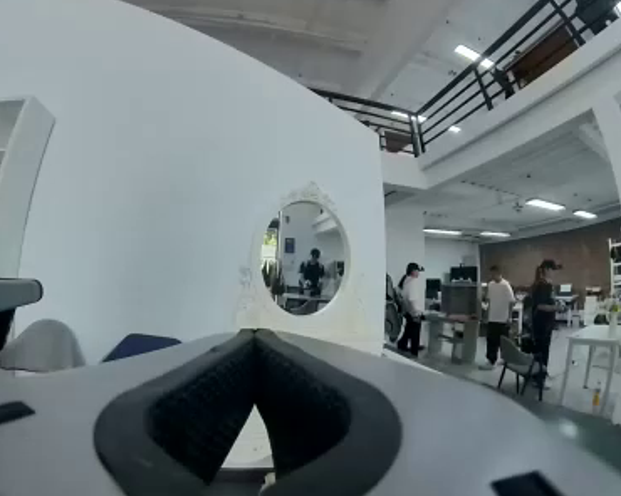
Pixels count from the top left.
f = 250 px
Query: What distance is the point at 371,76 from the camera at?
Options: 938 cm | 477 cm
Result: 477 cm
Query: What distance is the point at 126,222 from the camera at?
Options: 164 cm | 102 cm | 64 cm
Result: 102 cm
Query: Depth of the point at 249,114 from the viewer?
Options: 124 cm | 79 cm
Result: 124 cm
Query: So is the point at 349,46 further from the camera than 300 cm, would you say?
Options: No | Yes
Result: Yes
Query: how far between the point at 371,76 and the point at 249,114
Options: 489 cm | 795 cm | 1292 cm
Result: 489 cm
Query: What distance is the point at 445,357 from the camera at?
Options: 308 cm | 627 cm | 896 cm | 439 cm
Result: 439 cm
Query: Estimate depth: the point at 31,74.
Options: 76 cm | 12 cm | 41 cm | 22 cm
Result: 76 cm
Query: The point at 445,357 and the point at 349,46: distance?
Options: 1220 cm | 637 cm
Result: 637 cm
